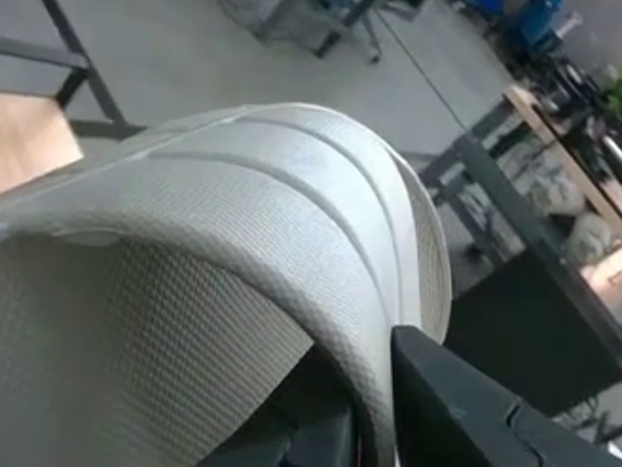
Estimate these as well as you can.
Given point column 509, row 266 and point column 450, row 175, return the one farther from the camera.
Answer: point column 450, row 175
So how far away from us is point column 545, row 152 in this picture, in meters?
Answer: 2.77 m
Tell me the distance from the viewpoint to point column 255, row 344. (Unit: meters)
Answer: 0.15 m
